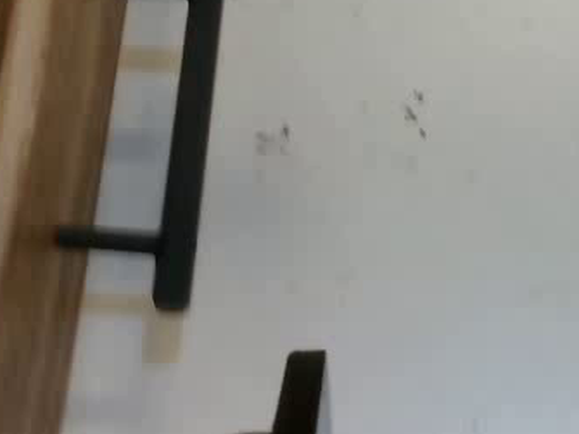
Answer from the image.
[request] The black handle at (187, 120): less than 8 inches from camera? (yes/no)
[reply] no
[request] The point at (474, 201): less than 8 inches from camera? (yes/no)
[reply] no
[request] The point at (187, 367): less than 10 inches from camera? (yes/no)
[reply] no
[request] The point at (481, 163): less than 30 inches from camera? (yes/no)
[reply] yes
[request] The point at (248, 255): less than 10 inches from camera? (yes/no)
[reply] no
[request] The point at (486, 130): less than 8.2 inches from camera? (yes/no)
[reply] no
